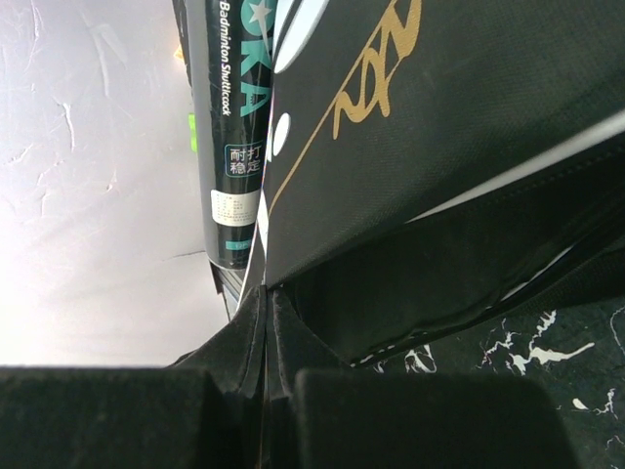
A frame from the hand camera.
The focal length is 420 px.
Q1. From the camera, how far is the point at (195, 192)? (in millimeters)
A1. 644 mm

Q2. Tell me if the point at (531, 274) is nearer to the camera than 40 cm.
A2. Yes

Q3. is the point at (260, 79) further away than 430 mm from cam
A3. No

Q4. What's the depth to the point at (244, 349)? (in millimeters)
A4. 86 mm

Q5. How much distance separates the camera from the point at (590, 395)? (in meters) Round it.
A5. 0.21 m

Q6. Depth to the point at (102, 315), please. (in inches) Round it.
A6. 25 in

